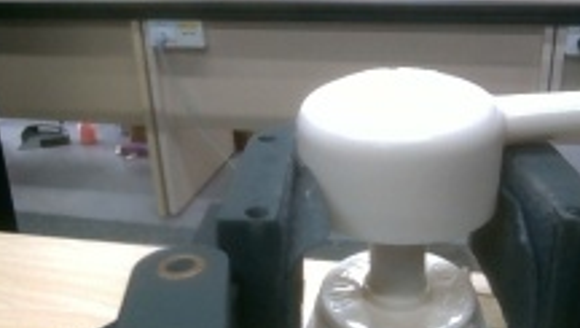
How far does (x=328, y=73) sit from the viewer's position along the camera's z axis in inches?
63.48

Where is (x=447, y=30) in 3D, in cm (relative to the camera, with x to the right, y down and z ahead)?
(40.1, -34.0, 144.4)

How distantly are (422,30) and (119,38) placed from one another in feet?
3.015

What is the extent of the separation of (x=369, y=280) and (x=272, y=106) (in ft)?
5.422

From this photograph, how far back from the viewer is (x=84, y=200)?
2184 mm

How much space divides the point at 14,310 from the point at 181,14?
796 mm

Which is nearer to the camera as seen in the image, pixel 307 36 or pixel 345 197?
pixel 345 197

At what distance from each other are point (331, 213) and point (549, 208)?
0.028 metres

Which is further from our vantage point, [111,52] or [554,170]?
[111,52]

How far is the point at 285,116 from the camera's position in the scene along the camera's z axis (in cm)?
172.8

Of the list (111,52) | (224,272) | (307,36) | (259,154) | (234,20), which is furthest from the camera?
(111,52)

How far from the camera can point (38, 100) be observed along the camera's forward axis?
200.0 cm

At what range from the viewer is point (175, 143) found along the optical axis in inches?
77.14

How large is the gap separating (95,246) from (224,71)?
1.130 meters

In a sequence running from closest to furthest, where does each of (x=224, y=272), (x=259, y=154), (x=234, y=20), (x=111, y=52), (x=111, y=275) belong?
(x=224, y=272) → (x=259, y=154) → (x=111, y=275) → (x=234, y=20) → (x=111, y=52)

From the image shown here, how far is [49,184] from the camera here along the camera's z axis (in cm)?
231.3

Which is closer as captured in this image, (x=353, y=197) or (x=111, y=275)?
(x=353, y=197)

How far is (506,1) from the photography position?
1082mm

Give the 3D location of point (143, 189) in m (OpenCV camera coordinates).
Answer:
(-0.537, 0.091, 2.222)

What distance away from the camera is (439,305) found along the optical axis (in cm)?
8.4

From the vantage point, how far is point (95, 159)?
98.06 inches

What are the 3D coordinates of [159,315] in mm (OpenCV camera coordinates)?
(-13, 16, 62)

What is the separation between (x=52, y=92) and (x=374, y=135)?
206.5cm
